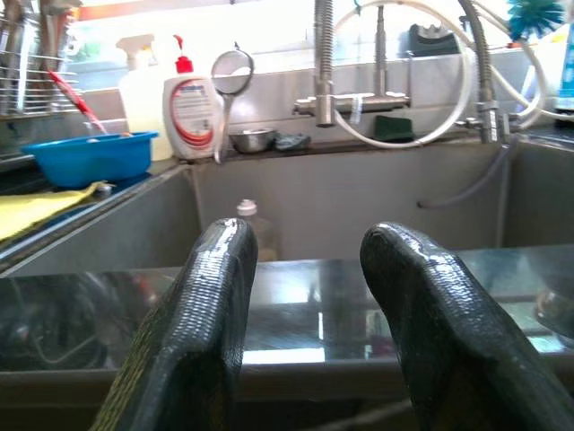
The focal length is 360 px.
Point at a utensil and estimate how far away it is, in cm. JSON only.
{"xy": [231, 71], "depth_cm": 59.9}
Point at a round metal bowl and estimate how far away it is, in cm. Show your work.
Pixel: (257, 139)
Endpoints: (232, 143), (274, 139)
Apparent span = √((274 - 232)² + (143 - 139)²) = 42 px
Real span ≈ 6.9 cm
Distance from the camera = focal length × real span / apparent span = 360 × 6.9 / 42 = 59.1 cm
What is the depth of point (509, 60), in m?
0.566
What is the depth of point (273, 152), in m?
0.587
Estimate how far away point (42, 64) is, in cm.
53.3
